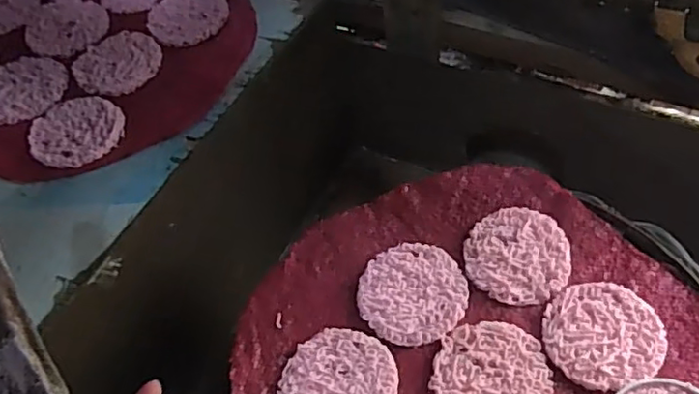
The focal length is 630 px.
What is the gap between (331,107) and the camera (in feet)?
2.54

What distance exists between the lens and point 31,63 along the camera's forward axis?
2.040 feet

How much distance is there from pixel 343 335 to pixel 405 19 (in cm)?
39.9

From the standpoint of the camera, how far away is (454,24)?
736 mm

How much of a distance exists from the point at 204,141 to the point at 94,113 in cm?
10.6

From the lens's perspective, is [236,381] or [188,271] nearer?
[236,381]

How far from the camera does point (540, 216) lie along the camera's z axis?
1.583 ft

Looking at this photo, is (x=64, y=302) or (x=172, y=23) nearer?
(x=64, y=302)

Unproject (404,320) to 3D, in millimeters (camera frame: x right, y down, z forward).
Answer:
(40, 90, 452)

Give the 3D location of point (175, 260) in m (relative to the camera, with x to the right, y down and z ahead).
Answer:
(-0.149, 0.055, 0.552)

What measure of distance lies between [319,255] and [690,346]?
0.907 ft

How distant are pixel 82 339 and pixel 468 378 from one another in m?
0.29

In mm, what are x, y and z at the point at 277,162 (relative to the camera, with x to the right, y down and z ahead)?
(-71, -35, 642)

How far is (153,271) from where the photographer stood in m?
0.53

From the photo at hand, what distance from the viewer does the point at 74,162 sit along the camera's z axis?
0.54 m

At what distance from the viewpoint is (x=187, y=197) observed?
0.55 m

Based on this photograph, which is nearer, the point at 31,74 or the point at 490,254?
the point at 490,254

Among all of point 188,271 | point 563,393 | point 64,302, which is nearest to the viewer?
point 563,393

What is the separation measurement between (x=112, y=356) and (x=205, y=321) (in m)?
0.10

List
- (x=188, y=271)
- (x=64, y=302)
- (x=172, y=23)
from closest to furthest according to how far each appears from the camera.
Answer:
(x=64, y=302) < (x=188, y=271) < (x=172, y=23)

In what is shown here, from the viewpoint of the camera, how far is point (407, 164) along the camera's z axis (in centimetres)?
81.8

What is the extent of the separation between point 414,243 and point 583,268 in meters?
0.13

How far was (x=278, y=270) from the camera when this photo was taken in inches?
19.07
